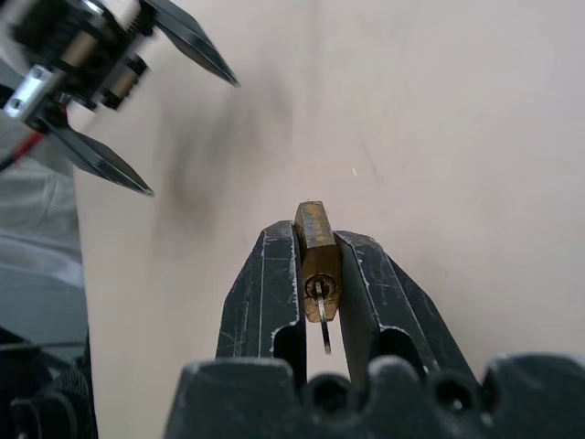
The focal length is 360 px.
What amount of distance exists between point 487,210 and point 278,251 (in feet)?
0.31

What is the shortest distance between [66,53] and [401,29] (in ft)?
0.56

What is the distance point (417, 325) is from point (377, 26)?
191 millimetres

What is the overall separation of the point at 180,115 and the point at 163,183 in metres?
0.05

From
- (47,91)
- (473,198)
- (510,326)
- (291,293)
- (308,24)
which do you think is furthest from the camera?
(308,24)

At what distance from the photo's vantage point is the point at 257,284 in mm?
68

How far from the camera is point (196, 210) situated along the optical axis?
21.4cm

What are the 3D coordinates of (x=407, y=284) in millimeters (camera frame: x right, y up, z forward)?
(23, -13, 70)

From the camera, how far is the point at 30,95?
0.18 meters

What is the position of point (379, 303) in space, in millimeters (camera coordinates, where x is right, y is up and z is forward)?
(17, -15, 66)

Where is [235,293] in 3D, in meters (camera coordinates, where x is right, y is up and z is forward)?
(-0.010, -0.014, 0.068)

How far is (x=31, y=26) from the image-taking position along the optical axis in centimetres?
17.2

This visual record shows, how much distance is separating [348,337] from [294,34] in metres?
0.21

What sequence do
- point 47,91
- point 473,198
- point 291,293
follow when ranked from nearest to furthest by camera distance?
point 291,293, point 473,198, point 47,91

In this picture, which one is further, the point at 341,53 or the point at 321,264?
the point at 341,53

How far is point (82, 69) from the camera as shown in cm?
18.2

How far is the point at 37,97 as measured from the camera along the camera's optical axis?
0.18 metres

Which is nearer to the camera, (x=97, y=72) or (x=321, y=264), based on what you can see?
(x=321, y=264)

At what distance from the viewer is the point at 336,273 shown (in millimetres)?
86

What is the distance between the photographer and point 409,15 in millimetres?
194

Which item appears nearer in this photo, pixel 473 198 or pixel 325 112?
pixel 473 198

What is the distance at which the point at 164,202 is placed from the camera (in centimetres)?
23.2

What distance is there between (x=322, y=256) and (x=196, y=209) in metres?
0.15
